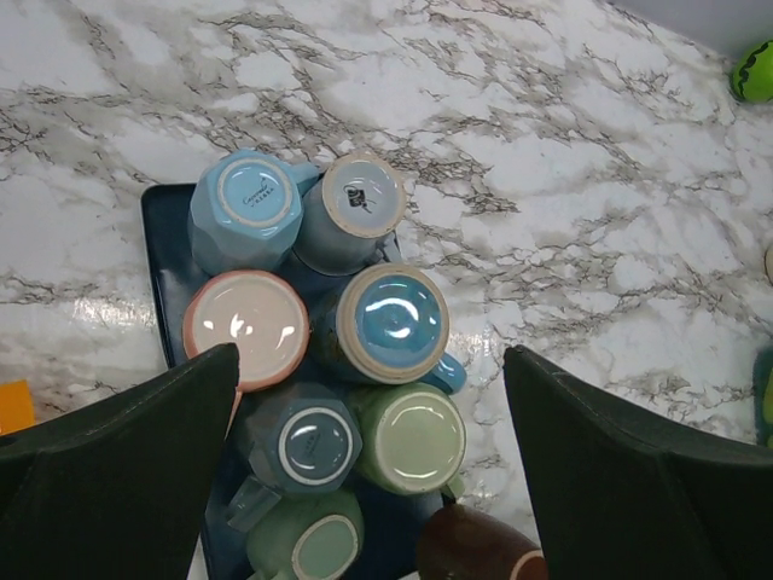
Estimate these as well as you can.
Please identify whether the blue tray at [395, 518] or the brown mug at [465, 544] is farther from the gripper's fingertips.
blue tray
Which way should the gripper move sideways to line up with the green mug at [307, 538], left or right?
left
